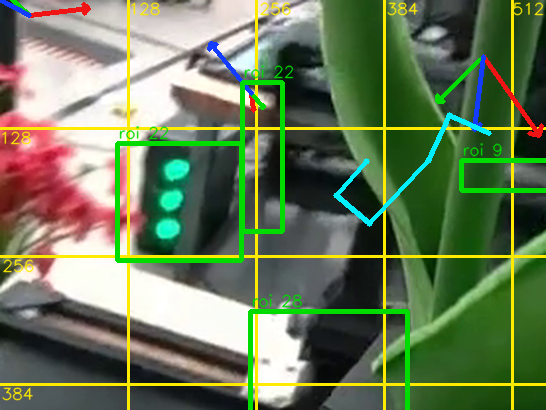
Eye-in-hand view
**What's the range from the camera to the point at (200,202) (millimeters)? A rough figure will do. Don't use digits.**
One thousand nine hundred twenty millimetres

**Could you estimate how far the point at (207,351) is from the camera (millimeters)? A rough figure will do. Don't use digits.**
Seven hundred forty-eight millimetres

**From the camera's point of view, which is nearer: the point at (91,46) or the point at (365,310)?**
The point at (365,310)

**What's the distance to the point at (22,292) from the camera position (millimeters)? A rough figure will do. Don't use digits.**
Seven hundred seventy-eight millimetres

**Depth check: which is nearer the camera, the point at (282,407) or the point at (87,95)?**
The point at (282,407)

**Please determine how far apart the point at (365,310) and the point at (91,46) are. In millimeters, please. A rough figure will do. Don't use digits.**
Four thousand three hundred sixty-three millimetres

